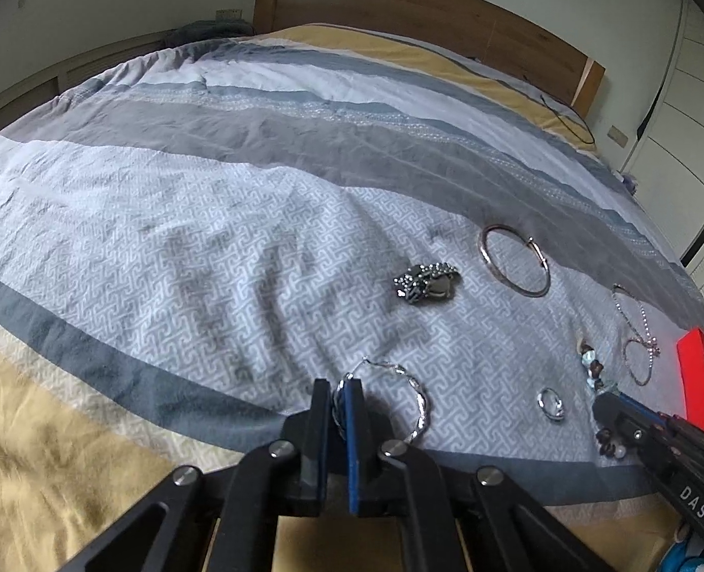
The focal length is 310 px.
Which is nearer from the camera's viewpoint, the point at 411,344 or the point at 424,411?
the point at 424,411

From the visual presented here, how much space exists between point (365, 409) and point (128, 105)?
1.644 ft

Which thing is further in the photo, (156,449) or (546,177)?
(546,177)

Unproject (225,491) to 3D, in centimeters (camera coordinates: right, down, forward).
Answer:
(-3.0, 5.0, 5.9)

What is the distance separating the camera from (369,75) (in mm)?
623

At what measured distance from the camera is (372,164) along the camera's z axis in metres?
0.260

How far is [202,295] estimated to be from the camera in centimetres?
13.5

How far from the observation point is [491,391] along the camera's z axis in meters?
0.134

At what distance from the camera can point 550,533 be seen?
0.134 feet

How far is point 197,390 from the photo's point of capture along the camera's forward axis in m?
0.107

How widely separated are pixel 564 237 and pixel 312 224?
25.9 cm

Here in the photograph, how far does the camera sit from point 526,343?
6.36 inches

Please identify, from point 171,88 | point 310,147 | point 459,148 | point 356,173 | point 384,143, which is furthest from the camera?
point 171,88

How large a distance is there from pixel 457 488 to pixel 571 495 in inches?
4.30

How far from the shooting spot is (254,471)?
0.064 metres

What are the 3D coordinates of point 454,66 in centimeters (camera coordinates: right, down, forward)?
(41.3, -87.5, 96.4)

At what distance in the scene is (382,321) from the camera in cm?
14.8

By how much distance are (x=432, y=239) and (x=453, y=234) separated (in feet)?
0.070

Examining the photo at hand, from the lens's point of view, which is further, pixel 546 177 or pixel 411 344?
pixel 546 177

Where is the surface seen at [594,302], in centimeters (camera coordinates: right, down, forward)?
(21.5, 1.0, 21.4)

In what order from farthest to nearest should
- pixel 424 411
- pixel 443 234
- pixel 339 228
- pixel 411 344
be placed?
pixel 443 234 → pixel 339 228 → pixel 411 344 → pixel 424 411

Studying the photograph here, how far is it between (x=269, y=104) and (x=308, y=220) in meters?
0.271

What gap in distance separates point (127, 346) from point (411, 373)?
12.9 cm
